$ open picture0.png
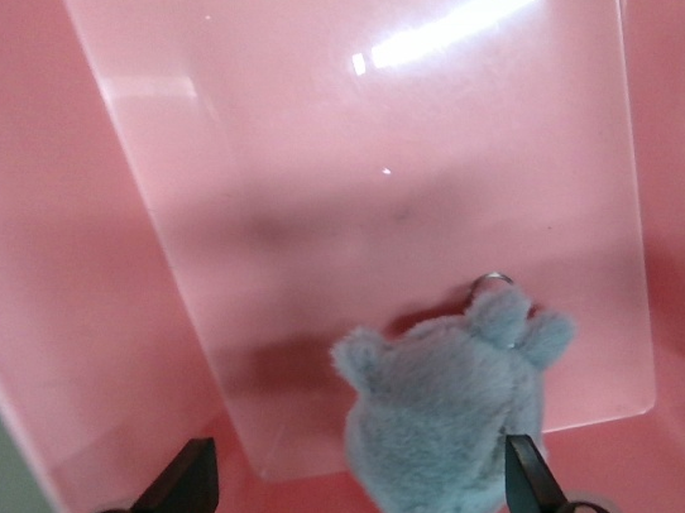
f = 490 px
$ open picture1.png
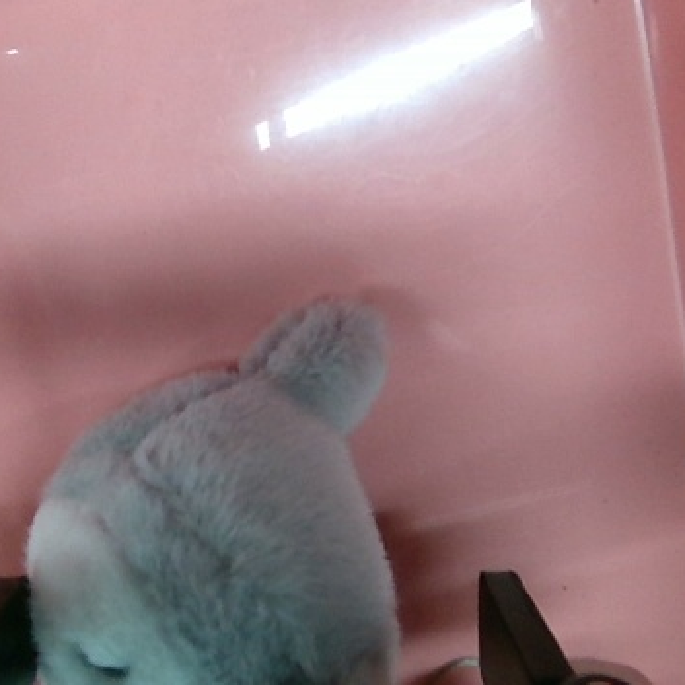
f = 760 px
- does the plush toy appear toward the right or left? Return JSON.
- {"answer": "left"}
